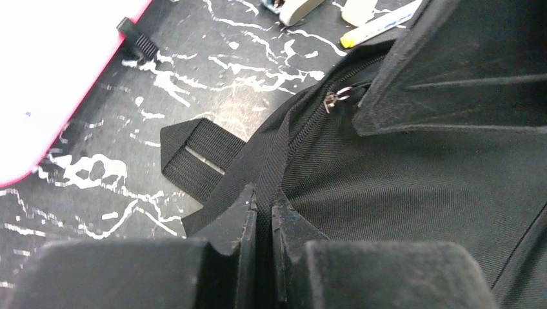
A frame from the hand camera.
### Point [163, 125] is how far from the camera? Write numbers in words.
Twenty-two centimetres

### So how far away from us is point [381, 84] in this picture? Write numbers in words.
Thirteen centimetres

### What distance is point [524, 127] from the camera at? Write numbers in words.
Ten centimetres

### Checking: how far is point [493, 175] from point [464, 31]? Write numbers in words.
Eleven centimetres

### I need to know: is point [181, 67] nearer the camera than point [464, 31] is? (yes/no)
No

